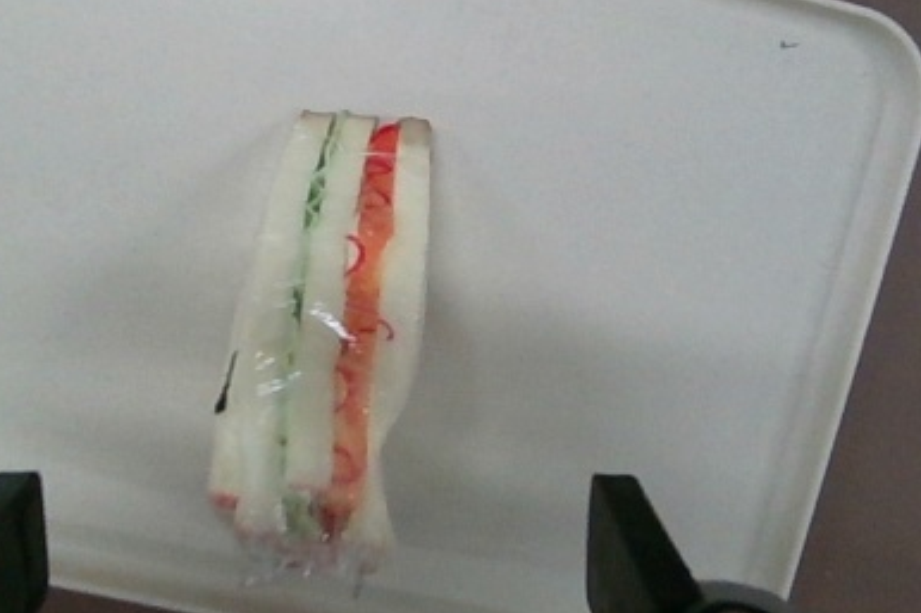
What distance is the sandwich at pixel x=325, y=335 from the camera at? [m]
0.255 m
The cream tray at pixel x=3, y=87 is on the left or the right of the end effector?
left
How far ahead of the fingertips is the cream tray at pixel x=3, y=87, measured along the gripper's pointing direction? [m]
0.165 m
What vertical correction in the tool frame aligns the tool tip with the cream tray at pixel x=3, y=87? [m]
up: 0.062 m
